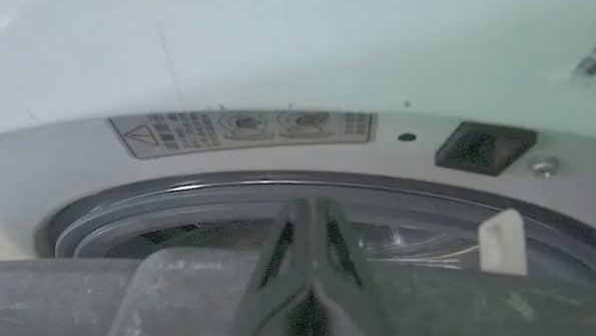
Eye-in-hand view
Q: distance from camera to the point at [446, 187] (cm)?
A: 17.2 cm
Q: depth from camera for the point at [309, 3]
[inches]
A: 3.1 in
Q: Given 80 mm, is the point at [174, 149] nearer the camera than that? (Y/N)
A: N
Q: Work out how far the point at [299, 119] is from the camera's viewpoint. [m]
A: 0.137 m
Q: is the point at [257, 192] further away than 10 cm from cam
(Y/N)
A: Y
